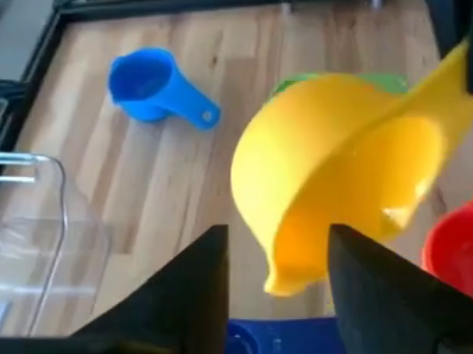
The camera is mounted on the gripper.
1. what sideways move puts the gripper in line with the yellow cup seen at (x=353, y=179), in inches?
1.1 to the right
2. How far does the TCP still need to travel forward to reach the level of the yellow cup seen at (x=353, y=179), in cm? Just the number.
5.3
